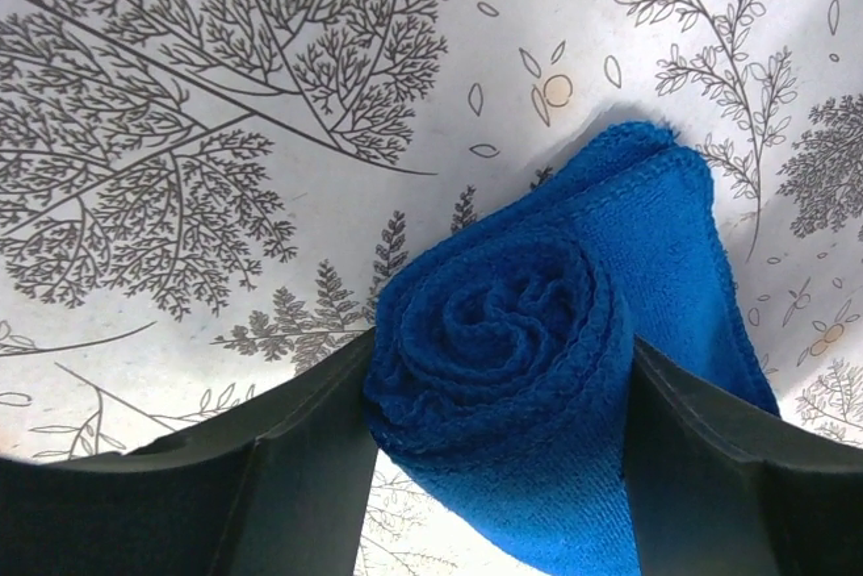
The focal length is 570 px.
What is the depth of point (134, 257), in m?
0.12
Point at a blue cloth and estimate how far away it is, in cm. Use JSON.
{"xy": [515, 309], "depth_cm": 12.4}
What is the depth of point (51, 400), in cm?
12.8
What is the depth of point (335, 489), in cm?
10.4
